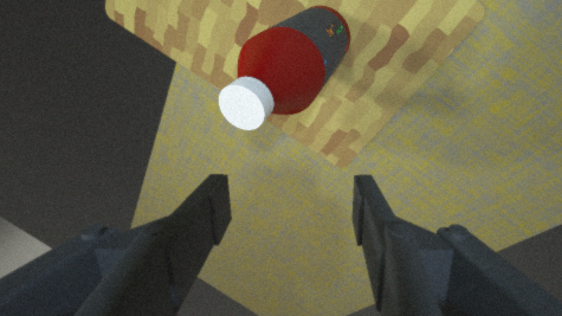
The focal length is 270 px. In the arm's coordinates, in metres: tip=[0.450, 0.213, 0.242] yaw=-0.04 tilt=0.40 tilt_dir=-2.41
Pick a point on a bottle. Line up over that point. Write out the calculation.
Bottle: at (285, 66)
Spot straight below the gripper: (369, 44)
Error right in the image ≈ -0.037 m
Error up in the image ≈ 0.019 m, ignoring height (the point only appears below the landing spot because of the viewpoint)
Image right, in the arm's axes = (cos(yaw), sin(yaw)) = (cos(-0.04), sin(-0.04)) = (0.999, -0.040)
Image up, in the arm's axes = (-sin(yaw), cos(yaw)) = (0.040, 0.999)
Move = error right × image right + error up × image up = -0.037 × (0.999, -0.040) + 0.019 × (0.040, 0.999) = (-0.036, 0.020) m
New position = tip + move = (0.450, 0.213) + (-0.036, 0.020) = (0.414, 0.233) m
Distance to move = √((-0.036)² + 0.020²) = 0.041 m
Already lined up (within 0.02 m)? 0.041 ≥ 0.02, so no
